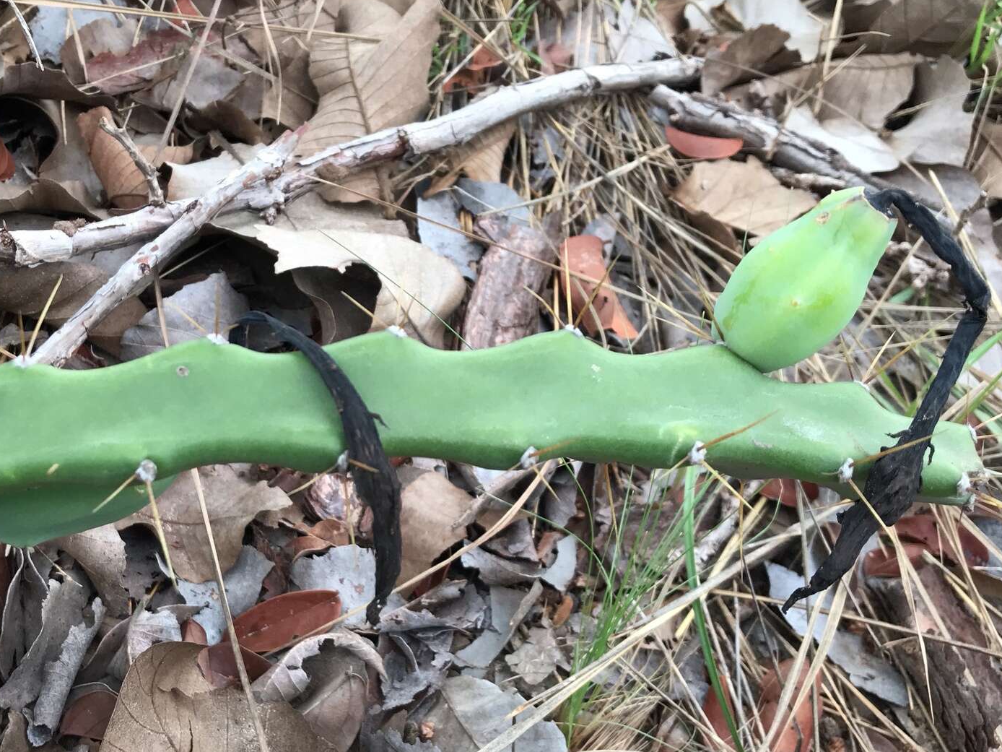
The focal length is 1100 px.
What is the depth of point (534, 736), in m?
0.279
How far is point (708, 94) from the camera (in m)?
0.394
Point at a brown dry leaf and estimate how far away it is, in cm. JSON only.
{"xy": [343, 246], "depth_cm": 30.7}
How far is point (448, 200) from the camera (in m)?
0.350
